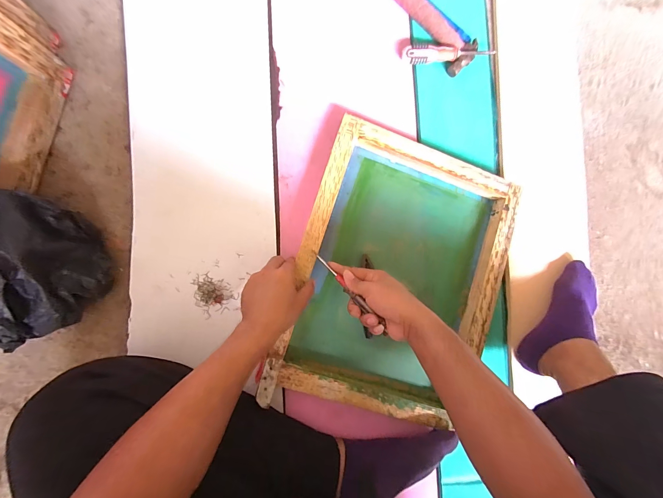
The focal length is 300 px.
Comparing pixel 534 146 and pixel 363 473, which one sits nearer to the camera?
pixel 363 473

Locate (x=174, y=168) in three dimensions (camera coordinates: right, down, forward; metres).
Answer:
(-0.266, -0.136, 0.509)

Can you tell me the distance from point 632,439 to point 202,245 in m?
0.640

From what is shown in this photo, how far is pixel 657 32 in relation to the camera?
687mm

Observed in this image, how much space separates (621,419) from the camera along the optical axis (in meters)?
0.374

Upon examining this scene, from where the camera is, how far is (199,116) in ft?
1.725

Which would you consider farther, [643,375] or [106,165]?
[106,165]

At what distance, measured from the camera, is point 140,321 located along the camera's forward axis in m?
0.481

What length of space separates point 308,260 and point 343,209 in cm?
12.1

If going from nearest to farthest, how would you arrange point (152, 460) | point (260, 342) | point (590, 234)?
point (152, 460) < point (260, 342) < point (590, 234)

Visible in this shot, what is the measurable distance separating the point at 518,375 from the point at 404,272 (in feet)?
0.956

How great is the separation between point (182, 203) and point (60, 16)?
0.342 m

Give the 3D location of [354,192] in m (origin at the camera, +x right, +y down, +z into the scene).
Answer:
(0.041, -0.104, 0.552)

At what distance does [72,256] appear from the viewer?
43.1 cm

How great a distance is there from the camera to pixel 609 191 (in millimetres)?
643

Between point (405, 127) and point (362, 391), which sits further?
point (405, 127)

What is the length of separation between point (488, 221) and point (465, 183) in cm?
9.5

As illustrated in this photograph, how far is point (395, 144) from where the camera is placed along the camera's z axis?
539mm

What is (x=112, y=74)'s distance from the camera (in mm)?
505

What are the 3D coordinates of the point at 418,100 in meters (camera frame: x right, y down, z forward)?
(0.169, -0.288, 0.583)

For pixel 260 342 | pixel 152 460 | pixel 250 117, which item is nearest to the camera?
pixel 152 460

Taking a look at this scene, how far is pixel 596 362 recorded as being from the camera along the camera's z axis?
472 mm

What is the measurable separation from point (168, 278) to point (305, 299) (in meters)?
0.231
